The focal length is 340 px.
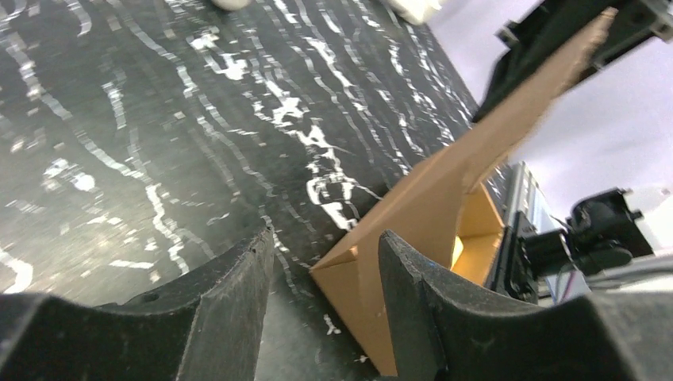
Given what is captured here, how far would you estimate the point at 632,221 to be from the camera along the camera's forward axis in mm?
396

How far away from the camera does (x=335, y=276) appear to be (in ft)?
0.707

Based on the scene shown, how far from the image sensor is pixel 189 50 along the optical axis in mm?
234

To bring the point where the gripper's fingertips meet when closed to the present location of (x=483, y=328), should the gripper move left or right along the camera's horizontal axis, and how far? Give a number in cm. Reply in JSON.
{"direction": "right", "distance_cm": 2.4}

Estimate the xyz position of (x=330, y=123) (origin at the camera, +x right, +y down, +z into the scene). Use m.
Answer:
(0.000, -0.064, 0.314)

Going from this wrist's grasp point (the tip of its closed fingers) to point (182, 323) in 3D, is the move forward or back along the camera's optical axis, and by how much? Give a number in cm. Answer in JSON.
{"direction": "back", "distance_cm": 9.1}

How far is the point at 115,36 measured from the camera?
7.88 inches

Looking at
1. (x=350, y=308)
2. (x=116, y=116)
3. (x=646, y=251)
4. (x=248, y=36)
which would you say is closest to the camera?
(x=116, y=116)

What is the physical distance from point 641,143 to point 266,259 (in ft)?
2.520

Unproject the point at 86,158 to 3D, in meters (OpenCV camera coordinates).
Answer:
(-0.118, -0.017, 0.165)

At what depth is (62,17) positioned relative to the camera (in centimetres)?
18.3

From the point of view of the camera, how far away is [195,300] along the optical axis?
2.78 inches

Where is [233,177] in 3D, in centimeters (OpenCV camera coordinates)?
(-6.2, -1.0, 22.0)

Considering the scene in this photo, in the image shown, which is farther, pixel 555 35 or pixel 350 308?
pixel 555 35

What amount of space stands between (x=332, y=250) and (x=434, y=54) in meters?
0.508

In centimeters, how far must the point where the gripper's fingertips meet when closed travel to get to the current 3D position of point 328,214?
11.7

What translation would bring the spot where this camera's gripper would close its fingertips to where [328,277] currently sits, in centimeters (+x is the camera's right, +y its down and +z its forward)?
(0.2, 3.6, 7.0)

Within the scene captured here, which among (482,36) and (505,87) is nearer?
(505,87)

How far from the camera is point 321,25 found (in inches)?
14.64

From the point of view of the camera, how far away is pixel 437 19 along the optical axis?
0.673 meters

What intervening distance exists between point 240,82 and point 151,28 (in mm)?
65

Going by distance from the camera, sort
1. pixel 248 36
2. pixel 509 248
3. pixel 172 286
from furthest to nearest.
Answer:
pixel 509 248 → pixel 248 36 → pixel 172 286

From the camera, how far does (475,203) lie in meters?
0.335

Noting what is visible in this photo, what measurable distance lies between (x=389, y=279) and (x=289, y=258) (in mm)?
114

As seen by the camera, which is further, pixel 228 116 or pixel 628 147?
pixel 628 147

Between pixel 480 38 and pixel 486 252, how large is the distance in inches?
19.88

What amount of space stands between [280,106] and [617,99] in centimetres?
64.2
